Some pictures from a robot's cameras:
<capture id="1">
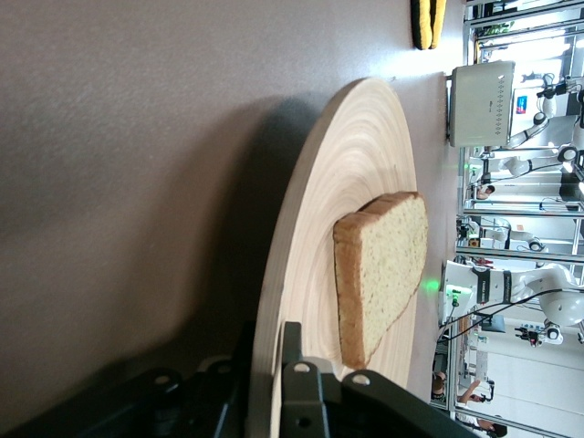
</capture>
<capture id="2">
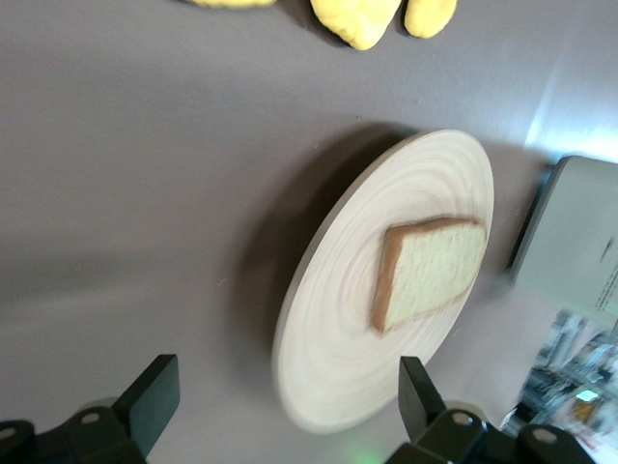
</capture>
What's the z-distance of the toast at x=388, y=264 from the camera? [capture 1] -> 276 mm
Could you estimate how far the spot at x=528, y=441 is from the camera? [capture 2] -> 94 mm
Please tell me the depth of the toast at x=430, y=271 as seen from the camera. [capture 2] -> 371 mm
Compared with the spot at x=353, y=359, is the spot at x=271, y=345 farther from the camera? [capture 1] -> No
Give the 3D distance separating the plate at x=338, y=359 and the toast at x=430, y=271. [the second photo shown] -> 124 mm
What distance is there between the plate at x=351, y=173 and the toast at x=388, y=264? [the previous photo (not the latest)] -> 82 mm
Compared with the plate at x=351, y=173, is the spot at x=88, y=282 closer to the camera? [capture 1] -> Yes
